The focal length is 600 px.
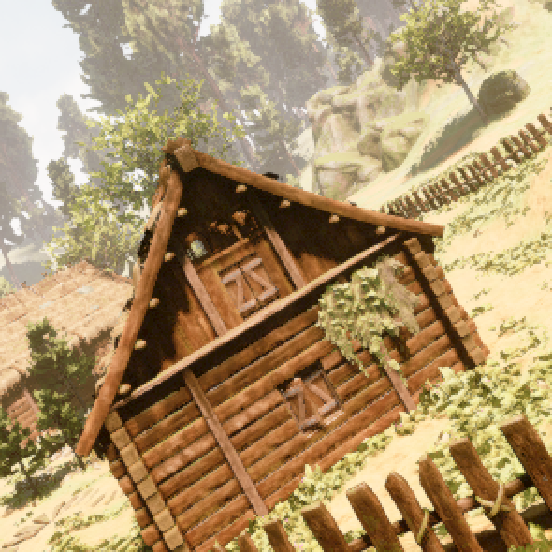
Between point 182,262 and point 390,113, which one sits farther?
point 390,113

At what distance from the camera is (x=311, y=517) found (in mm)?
7399

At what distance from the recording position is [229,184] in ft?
45.5

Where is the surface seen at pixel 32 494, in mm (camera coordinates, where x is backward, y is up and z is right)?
(-25387, -8281, -9515)

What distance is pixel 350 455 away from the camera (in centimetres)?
1385

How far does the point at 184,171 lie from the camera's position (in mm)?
12780

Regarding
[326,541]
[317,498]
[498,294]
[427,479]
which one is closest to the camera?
[427,479]

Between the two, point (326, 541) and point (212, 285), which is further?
point (212, 285)

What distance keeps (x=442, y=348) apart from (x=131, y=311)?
7.27m

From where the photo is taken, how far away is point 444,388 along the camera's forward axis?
1401 centimetres

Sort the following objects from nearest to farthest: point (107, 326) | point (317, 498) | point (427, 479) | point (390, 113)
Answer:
point (427, 479) < point (317, 498) < point (107, 326) < point (390, 113)

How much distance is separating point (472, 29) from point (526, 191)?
38.2 meters

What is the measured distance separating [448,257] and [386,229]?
1141 centimetres

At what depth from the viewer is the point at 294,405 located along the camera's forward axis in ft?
45.8

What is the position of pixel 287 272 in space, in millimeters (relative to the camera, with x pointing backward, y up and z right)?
(-14124, 196, 276)

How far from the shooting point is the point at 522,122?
37.4 metres

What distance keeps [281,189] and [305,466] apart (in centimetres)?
607

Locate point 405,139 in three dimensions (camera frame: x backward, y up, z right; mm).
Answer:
(-54666, 13094, 12171)

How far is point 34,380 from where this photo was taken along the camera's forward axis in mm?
34760

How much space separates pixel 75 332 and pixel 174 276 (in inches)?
1018

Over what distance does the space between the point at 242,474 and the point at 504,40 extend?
1982 inches

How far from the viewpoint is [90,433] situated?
12.7m

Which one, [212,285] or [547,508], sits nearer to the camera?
[547,508]
